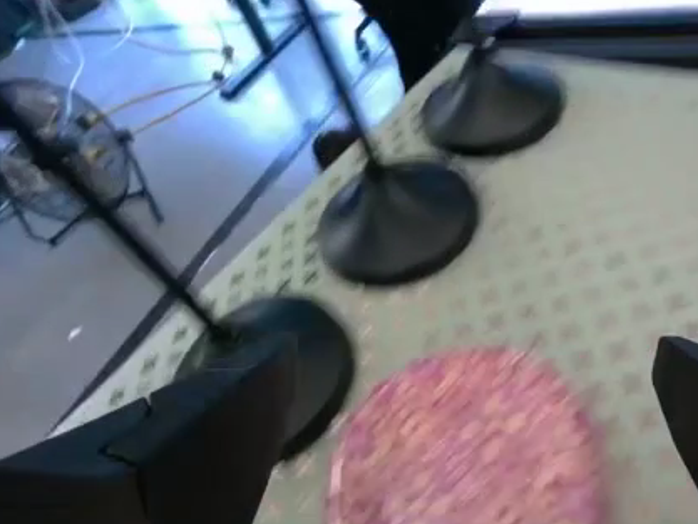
**Question:** Compute the depth of the pink speckled ball located at (467, 442) in camera coordinates.
**Answer:** 113 millimeters

**Question:** Estimate depth: pixel (226, 91).
**Answer:** 2763 millimeters

**Question:** So how far away from us is pixel (566, 501) in this picture?
**Answer:** 99 millimeters

